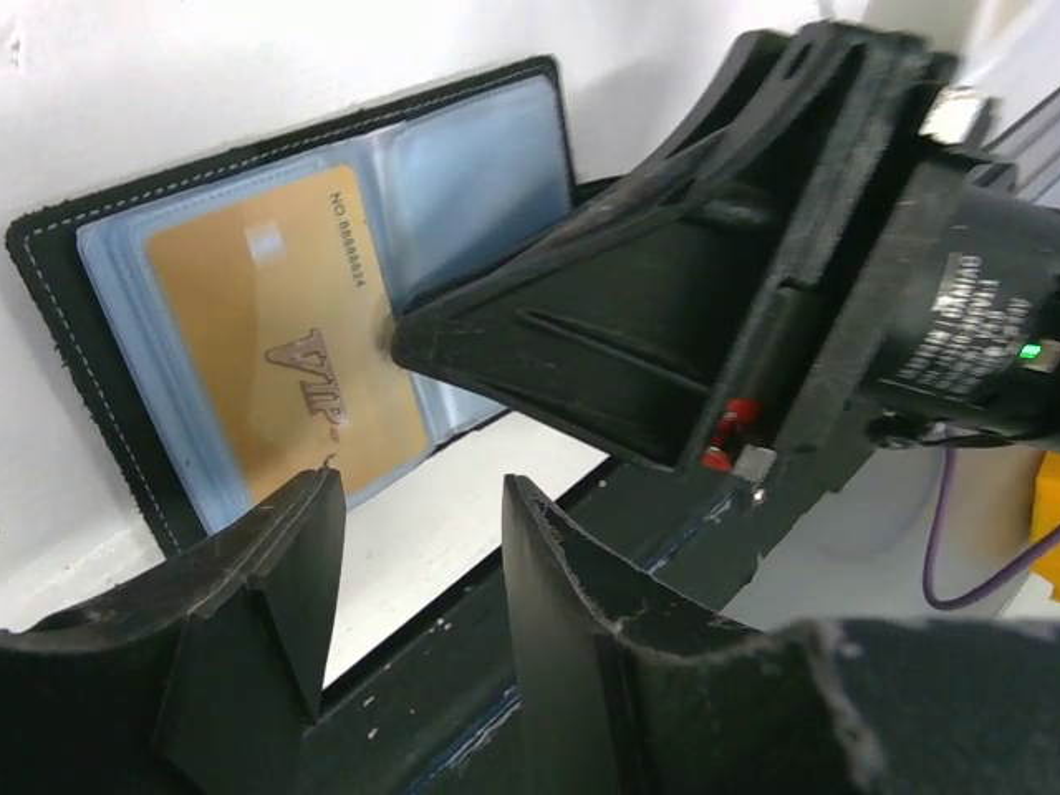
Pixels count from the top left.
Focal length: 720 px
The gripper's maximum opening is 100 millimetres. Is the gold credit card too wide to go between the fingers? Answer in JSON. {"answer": false}
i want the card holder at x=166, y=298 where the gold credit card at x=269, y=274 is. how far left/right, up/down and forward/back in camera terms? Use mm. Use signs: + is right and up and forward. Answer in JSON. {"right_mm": 21, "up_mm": 8, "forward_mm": 13}
